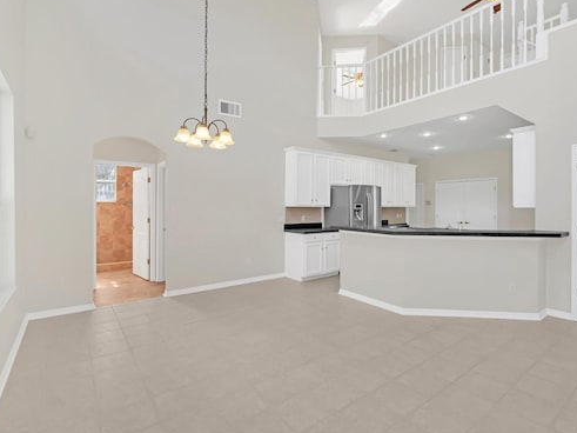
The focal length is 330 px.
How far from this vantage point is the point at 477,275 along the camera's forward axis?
3.77 meters

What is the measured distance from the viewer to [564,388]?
225 centimetres

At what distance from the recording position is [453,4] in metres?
6.57

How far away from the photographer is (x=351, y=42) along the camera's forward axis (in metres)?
7.92

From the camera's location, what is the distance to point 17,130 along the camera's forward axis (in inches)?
136

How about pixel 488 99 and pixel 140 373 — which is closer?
pixel 140 373

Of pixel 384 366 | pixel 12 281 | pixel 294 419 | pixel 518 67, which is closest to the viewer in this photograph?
pixel 294 419

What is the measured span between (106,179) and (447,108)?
687cm

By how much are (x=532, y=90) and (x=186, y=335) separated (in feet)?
16.5

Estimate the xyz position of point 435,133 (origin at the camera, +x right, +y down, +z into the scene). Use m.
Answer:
(2.78, -1.56, 5.93)

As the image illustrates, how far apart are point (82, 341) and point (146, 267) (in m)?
2.92

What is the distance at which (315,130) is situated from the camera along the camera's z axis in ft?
21.8

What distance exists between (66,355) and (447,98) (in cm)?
562

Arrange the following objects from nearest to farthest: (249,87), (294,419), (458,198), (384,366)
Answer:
1. (294,419)
2. (384,366)
3. (249,87)
4. (458,198)

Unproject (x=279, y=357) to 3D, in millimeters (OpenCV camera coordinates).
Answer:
(-71, 1230, 2927)

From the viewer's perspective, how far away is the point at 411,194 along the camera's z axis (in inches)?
321

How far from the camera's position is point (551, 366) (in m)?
2.58

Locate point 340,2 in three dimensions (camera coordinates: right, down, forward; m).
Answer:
(1.10, -4.46, 6.64)

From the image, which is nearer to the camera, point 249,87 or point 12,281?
point 12,281

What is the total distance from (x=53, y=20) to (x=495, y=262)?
6.08 m

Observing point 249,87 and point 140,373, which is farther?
point 249,87

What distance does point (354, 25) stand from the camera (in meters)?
7.46

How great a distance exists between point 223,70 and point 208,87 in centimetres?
45
